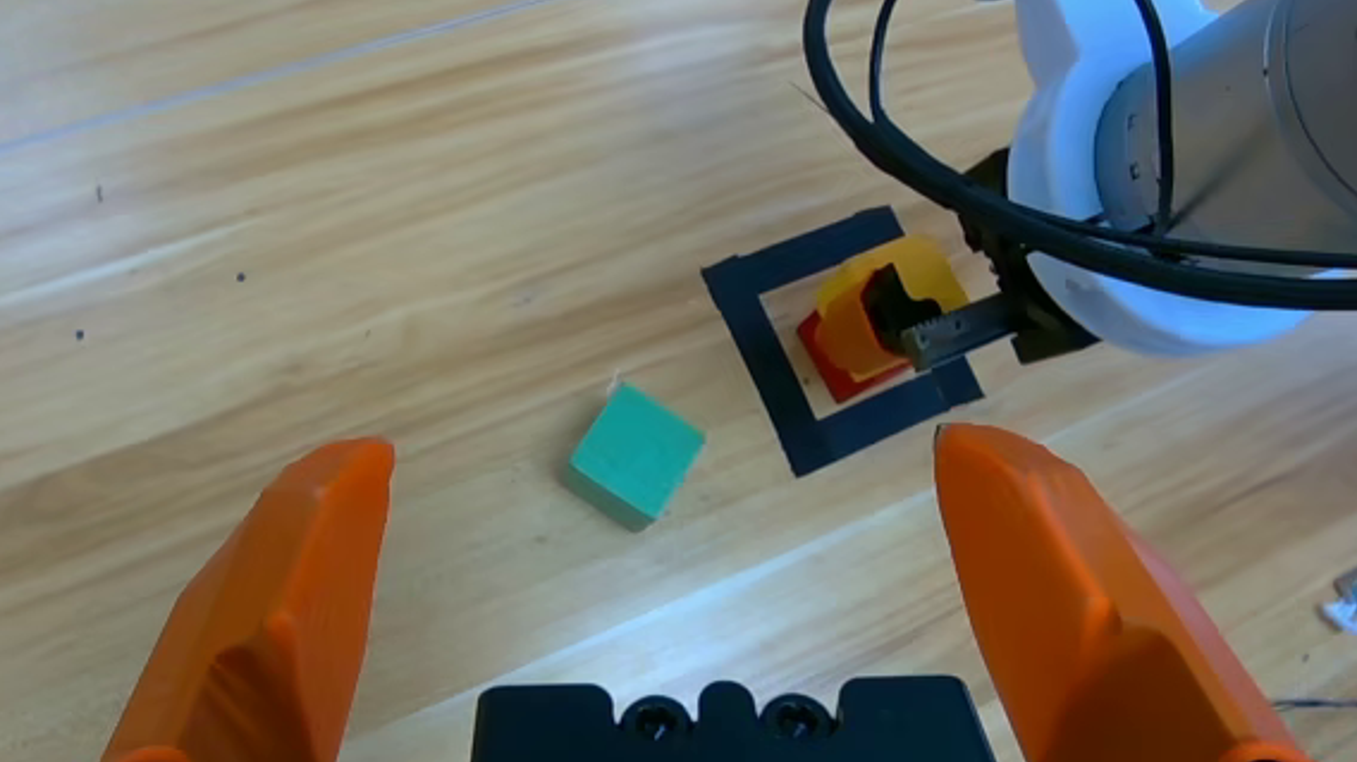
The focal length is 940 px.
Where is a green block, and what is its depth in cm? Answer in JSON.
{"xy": [636, 455], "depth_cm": 35.9}
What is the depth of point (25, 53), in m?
0.407
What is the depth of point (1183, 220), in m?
0.217
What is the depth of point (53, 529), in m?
0.360
